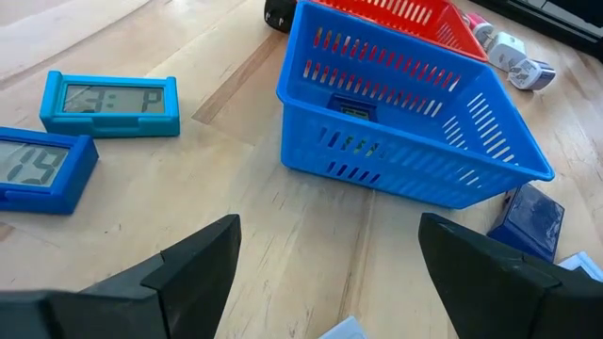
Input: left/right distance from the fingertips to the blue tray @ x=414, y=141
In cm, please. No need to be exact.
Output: The left-right offset of the blue tray with respect to the end effector is 4 cm right.
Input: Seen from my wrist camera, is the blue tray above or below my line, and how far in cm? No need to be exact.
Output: Viewed through the wrist-mounted camera, the blue tray is displaced vertically from the gripper's boresight by 2 cm up.
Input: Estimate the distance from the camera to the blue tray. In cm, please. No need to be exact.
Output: The depth of the blue tray is 15 cm.
